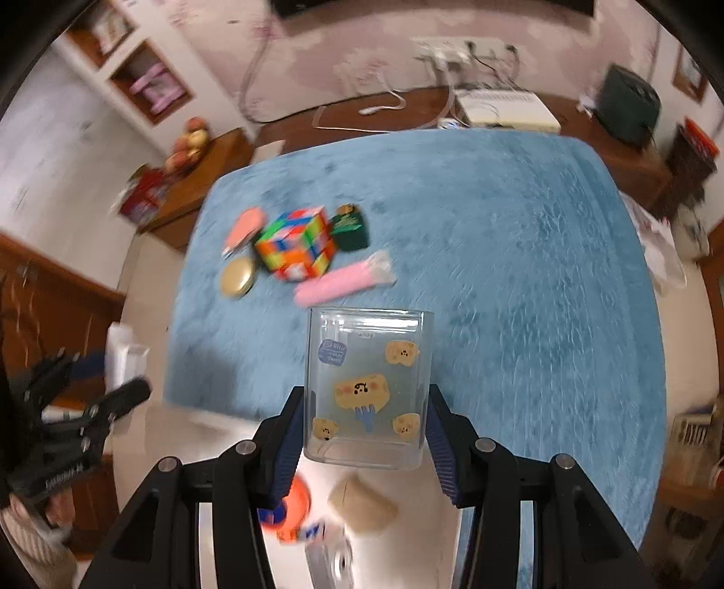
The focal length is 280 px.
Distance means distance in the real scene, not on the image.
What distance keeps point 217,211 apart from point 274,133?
2.642 ft

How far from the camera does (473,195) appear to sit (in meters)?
0.28

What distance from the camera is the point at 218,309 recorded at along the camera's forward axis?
1.092ft

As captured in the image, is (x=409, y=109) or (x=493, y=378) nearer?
(x=493, y=378)

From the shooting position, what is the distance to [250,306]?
319 mm

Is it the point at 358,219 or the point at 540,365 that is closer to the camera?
the point at 540,365

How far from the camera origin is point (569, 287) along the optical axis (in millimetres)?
229

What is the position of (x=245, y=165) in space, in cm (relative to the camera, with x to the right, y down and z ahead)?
(-46.7, -59.9, 89.3)

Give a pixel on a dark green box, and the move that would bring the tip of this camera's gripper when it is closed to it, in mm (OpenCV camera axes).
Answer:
(351,229), offset (-16, -128, 141)

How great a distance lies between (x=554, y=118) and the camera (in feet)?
1.87

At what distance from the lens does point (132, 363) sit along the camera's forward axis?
0.14m

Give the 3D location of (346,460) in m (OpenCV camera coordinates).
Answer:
(-0.008, 0.055, 0.099)

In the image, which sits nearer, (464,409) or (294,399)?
(294,399)

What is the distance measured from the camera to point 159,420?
0.770 feet

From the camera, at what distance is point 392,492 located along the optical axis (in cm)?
22.3

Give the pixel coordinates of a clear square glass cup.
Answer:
(368,388)

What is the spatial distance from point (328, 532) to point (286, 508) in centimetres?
5.7

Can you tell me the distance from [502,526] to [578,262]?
0.29 meters

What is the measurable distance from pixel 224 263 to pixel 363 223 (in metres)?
0.21
